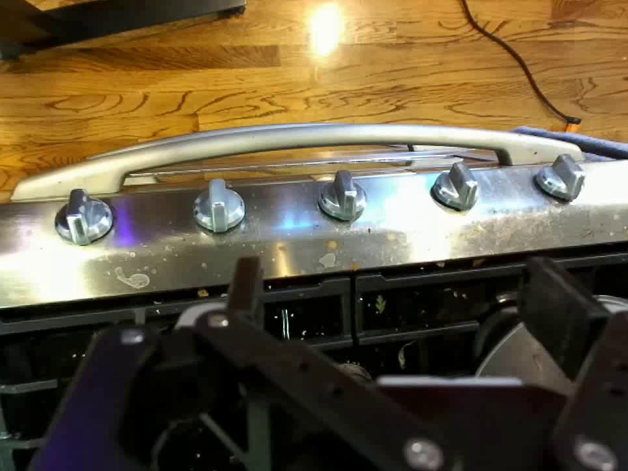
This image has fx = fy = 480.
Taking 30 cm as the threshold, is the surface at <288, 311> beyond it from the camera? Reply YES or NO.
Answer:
YES
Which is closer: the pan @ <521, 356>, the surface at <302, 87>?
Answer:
the pan @ <521, 356>
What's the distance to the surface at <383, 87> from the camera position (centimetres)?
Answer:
129.7 cm
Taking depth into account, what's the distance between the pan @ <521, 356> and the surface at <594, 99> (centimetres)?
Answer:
122.8 cm
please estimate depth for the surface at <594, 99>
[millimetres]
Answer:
1459 mm
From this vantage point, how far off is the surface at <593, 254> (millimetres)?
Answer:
582 mm
